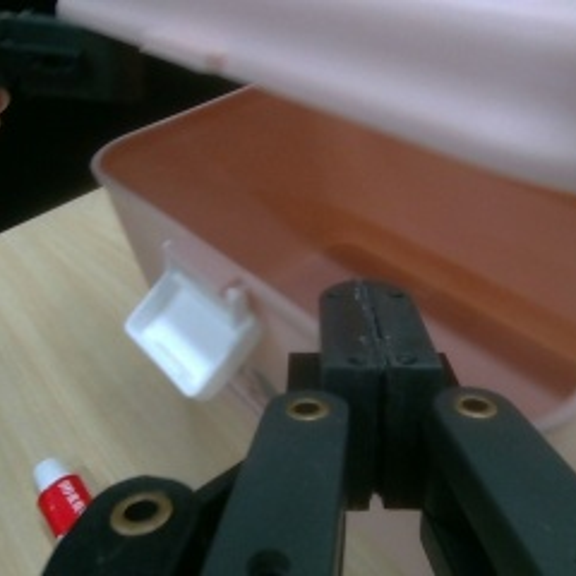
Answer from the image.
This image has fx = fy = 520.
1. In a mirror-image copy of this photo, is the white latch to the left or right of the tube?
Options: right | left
left
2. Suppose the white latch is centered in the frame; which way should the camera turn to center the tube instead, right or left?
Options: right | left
left
